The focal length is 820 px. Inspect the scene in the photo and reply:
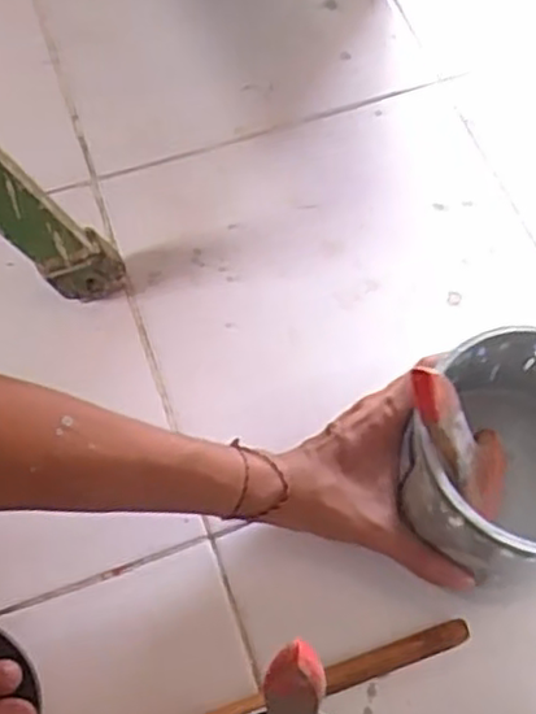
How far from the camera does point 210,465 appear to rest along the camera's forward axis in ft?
1.494

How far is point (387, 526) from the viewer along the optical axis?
0.465 m

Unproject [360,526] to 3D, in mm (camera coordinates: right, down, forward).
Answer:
(53, 96, 467)

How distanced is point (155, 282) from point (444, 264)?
21.6 centimetres

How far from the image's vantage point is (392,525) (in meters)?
0.466

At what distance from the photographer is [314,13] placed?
0.696 metres

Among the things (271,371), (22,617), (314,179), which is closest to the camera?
(22,617)

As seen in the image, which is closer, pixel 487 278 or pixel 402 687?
pixel 402 687

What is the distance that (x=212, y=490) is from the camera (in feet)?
1.508

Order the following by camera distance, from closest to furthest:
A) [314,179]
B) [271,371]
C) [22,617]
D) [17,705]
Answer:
1. [17,705]
2. [22,617]
3. [271,371]
4. [314,179]

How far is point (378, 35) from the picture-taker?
69.6 cm

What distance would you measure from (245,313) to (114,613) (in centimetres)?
22.2

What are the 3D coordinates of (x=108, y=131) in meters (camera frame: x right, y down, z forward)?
(-0.129, -0.184, 0.669)

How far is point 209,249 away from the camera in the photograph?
61.7cm

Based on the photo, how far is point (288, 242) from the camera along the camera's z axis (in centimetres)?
61.9

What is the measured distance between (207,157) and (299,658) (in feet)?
1.426

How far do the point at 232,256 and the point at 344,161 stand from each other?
0.121 m

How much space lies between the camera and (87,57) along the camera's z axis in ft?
2.172

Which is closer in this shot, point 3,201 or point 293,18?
point 3,201

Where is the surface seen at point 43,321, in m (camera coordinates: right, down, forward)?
(-0.164, -0.027, 0.607)

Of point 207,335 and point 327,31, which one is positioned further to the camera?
point 327,31

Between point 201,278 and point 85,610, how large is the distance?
0.244 metres

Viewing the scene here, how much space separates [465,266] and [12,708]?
1.363 ft
